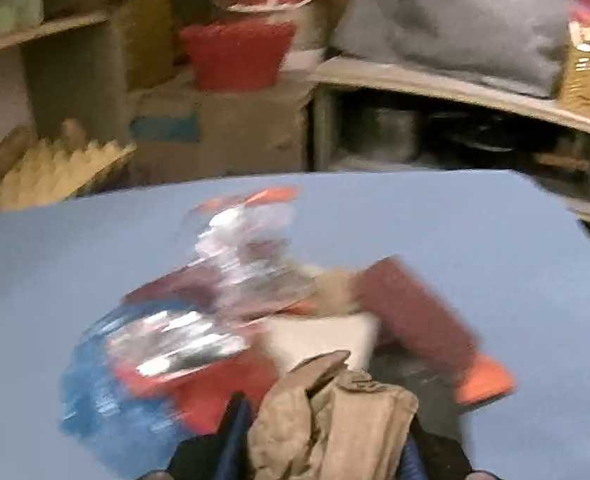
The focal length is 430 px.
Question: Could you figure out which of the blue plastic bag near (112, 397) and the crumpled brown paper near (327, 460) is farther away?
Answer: the blue plastic bag

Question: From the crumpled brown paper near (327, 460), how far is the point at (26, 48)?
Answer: 973 mm

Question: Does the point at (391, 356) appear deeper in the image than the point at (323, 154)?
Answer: nope

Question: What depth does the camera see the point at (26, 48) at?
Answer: 721 mm

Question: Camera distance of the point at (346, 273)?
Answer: 270 mm

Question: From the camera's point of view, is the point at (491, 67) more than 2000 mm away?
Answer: nope

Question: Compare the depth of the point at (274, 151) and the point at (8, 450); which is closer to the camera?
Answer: the point at (8, 450)

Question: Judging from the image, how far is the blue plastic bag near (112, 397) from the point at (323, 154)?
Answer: 717 mm

